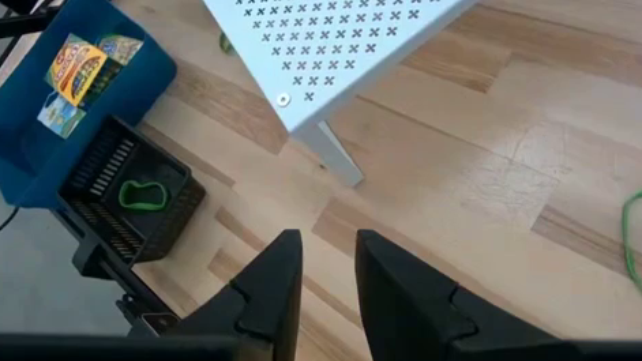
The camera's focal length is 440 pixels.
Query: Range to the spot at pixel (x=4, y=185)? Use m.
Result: 0.489 metres
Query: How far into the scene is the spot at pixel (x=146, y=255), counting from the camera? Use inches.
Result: 16.8 inches
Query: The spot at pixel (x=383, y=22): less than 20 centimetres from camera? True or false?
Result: false
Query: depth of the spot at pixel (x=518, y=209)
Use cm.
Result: 34.8 centimetres
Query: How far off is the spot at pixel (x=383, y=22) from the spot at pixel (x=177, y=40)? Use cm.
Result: 36.3 centimetres
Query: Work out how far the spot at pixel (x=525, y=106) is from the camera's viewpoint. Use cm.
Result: 37.0 centimetres
